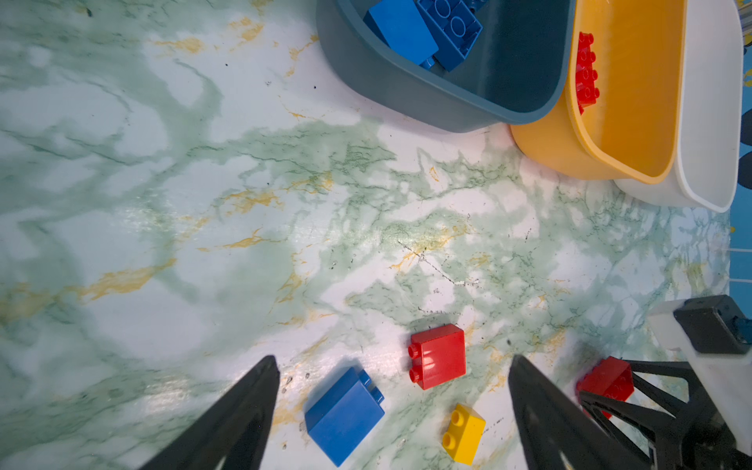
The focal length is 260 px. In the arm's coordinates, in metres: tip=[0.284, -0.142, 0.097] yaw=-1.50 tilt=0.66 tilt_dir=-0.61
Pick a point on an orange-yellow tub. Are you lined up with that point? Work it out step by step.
Orange-yellow tub: at (612, 142)
Where the gripper would land if lowered straight down: (329, 305)
Gap right in the image ≈ 0.296 m
Gap up in the image ≈ 0.131 m
Image right, in the arm's axes = (cos(yaw), sin(yaw)) = (cos(-1.50), sin(-1.50)) = (0.071, -0.997)
Image up, in the arm's axes = (-sin(yaw), cos(yaw)) = (0.997, 0.071)
Move = gap right × image right + gap up × image up = 0.296 × (0.071, -0.997) + 0.131 × (0.997, 0.071) = (0.152, -0.286) m
Target = tip + move = (0.284, -0.142) + (0.152, -0.286) = (0.436, -0.428) m
Length of the move = √(0.152² + (-0.286)²) = 0.324 m
Lined up (within 0.02 m)? 0.324 ≥ 0.02, so no
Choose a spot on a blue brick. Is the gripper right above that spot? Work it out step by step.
Blue brick: at (346, 413)
Where the gripper would land if lowered straight down: (329, 305)
Gap right in the image ≈ 0.007 m
Gap up in the image ≈ -0.061 m
Image right, in the arm's axes = (cos(yaw), sin(yaw)) = (cos(-1.50), sin(-1.50)) = (0.071, -0.997)
Image up, in the arm's axes = (-sin(yaw), cos(yaw)) = (0.997, 0.071)
Move = gap right × image right + gap up × image up = 0.007 × (0.071, -0.997) + (-0.061) × (0.997, 0.071) = (-0.060, -0.011) m
Target = tip + move = (0.284, -0.142) + (-0.060, -0.011) = (0.224, -0.153) m
Length of the move = √((-0.060)² + (-0.011)²) = 0.061 m
Lined up (within 0.02 m)? 0.061 ≥ 0.02, so no
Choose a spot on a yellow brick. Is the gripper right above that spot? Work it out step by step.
Yellow brick: at (463, 434)
Where the gripper would land if lowered straight down: (329, 305)
Gap right in the image ≈ 0.098 m
Gap up in the image ≈ -0.100 m
Image right, in the arm's axes = (cos(yaw), sin(yaw)) = (cos(-1.50), sin(-1.50)) = (0.071, -0.997)
Image up, in the arm's axes = (-sin(yaw), cos(yaw)) = (0.997, 0.071)
Move = gap right × image right + gap up × image up = 0.098 × (0.071, -0.997) + (-0.100) × (0.997, 0.071) = (-0.093, -0.105) m
Target = tip + move = (0.284, -0.142) + (-0.093, -0.105) = (0.191, -0.247) m
Length of the move = √((-0.093)² + (-0.105)²) = 0.140 m
Lined up (within 0.02 m)? 0.140 ≥ 0.02, so no
